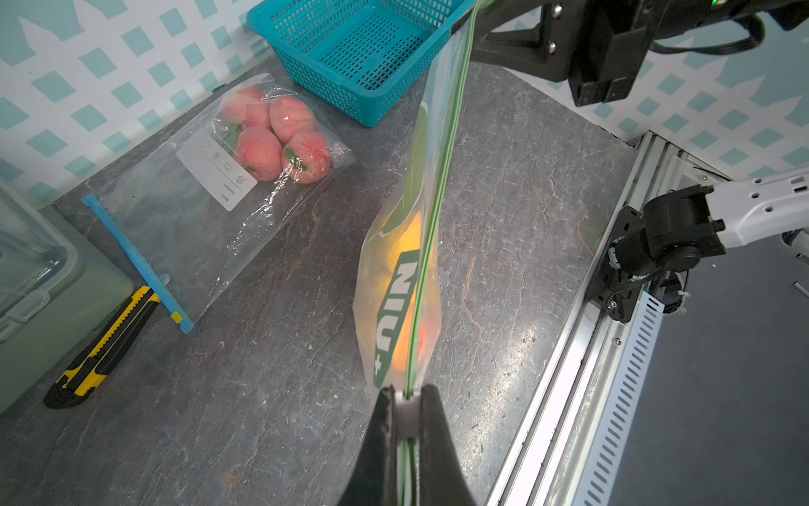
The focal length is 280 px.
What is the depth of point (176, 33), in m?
0.46
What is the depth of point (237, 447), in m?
0.33
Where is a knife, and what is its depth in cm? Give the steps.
Position in the image: (105, 346)
Endpoints: (92, 342), (118, 364)
Apparent span = √((118 - 92)² + (364 - 342)²) = 34 px
Actual span ≈ 4.0 cm
Distance from the camera = focal length · actual span / apparent span = 280 · 4.0 / 34 = 32.9 cm
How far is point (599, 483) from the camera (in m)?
0.36
